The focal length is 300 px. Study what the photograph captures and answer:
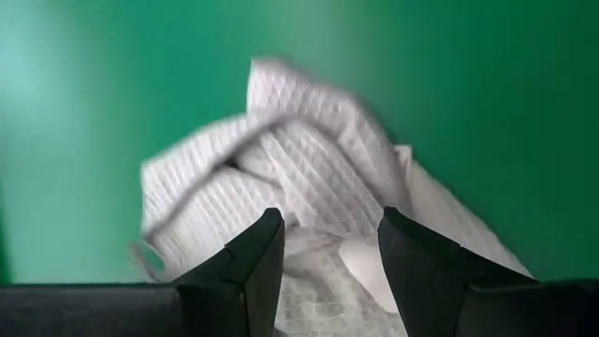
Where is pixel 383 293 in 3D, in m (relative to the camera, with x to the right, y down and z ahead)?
(0.045, 0.068, 0.167)

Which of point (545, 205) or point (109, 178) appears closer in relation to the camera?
point (545, 205)

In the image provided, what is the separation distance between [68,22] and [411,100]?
30.2 centimetres

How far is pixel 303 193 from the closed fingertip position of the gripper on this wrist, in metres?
0.06

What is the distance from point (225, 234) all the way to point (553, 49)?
0.718 ft

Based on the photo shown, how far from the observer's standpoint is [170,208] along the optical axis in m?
0.22

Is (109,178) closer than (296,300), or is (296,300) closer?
(296,300)

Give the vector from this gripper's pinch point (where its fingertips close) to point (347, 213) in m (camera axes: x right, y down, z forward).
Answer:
(0.015, 0.004, 0.056)

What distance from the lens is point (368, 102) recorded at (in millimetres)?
193

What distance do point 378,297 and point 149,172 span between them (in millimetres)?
181

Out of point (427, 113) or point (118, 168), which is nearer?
point (427, 113)

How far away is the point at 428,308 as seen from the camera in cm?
7.2

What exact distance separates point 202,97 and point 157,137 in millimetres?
52

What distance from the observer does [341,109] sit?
0.586 feet

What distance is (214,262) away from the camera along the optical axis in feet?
0.22

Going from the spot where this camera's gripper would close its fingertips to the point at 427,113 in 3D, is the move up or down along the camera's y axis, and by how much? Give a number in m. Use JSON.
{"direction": "up", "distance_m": 0.054}

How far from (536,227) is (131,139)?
0.29 metres

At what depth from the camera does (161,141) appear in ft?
0.80

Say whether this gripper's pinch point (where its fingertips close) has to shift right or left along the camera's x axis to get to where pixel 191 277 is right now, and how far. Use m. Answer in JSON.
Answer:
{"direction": "left", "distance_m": 0.032}

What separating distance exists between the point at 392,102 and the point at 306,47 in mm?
69

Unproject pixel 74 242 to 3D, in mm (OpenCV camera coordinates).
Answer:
(-210, 66, 276)

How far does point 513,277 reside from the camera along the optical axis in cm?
6.0

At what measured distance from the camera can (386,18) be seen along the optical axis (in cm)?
18.7

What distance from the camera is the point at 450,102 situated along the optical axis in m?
0.18

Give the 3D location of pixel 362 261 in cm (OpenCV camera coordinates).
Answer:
(3.4, 5.0, 16.9)
